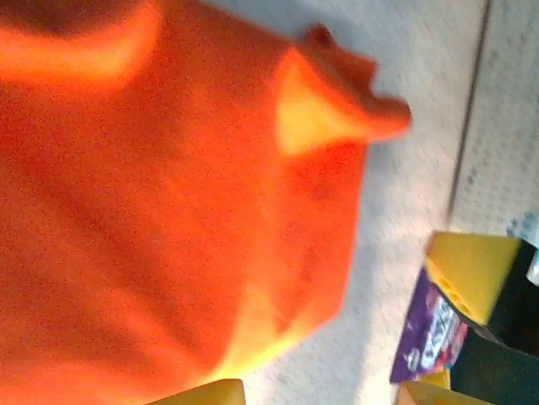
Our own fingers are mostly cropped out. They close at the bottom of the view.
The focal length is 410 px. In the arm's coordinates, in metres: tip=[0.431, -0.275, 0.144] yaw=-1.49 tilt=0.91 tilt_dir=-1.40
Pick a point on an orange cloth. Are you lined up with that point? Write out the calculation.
Orange cloth: at (171, 155)
Spot straight below the gripper: (117, 282)
Error right in the picture ≈ 0.026 m
Error up in the picture ≈ 0.042 m
Picture right, in the arm's axes = (cos(yaw), sin(yaw)) = (cos(-1.49), sin(-1.49)) = (0.081, -0.997)
Picture up, in the arm's axes = (-sin(yaw), cos(yaw)) = (0.997, 0.081)
Move = error right × picture right + error up × picture up = 0.026 × (0.081, -0.997) + 0.042 × (0.997, 0.081) = (0.044, -0.023) m
Target = tip + move = (0.431, -0.275) + (0.044, -0.023) = (0.475, -0.298) m
Distance to move = √(0.044² + (-0.023)²) = 0.050 m
Lined up (within 0.02 m)? 0.050 ≥ 0.02, so no
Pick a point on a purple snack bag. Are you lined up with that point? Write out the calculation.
Purple snack bag: at (433, 336)
Spot straight below the gripper: (117, 282)
Error right in the picture ≈ 0.335 m
Error up in the picture ≈ -0.207 m
Picture right, in the arm's axes = (cos(yaw), sin(yaw)) = (cos(-1.49), sin(-1.49)) = (0.081, -0.997)
Picture up, in the arm's axes = (-sin(yaw), cos(yaw)) = (0.997, 0.081)
Move = error right × picture right + error up × picture up = 0.335 × (0.081, -0.997) + (-0.207) × (0.997, 0.081) = (-0.179, -0.351) m
Target = tip + move = (0.431, -0.275) + (-0.179, -0.351) = (0.252, -0.626) m
Distance to move = √((-0.179)² + (-0.351)²) = 0.394 m
Lined up (within 0.02 m)? 0.394 ≥ 0.02, so no
